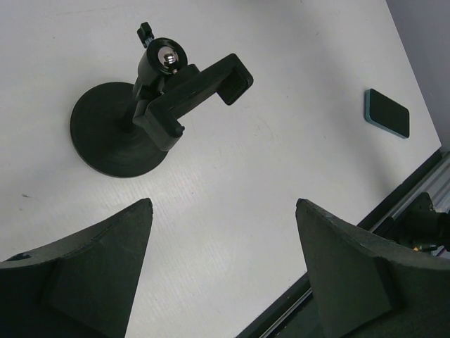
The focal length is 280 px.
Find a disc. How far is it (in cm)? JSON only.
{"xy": [117, 151], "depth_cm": 30.5}
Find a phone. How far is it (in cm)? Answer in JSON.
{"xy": [383, 113], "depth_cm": 56.1}
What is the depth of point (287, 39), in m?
0.469
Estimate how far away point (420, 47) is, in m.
0.661
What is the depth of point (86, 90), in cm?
30.9
